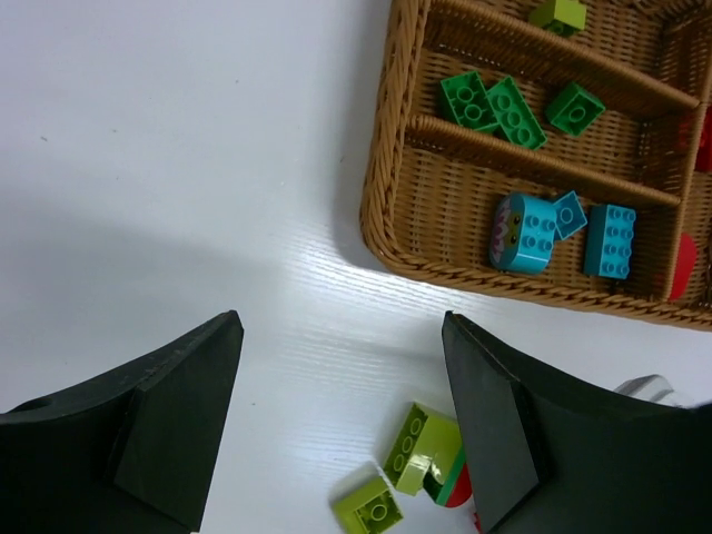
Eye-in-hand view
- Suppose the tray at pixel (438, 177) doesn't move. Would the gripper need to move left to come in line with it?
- no
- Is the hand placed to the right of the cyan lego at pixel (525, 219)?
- no
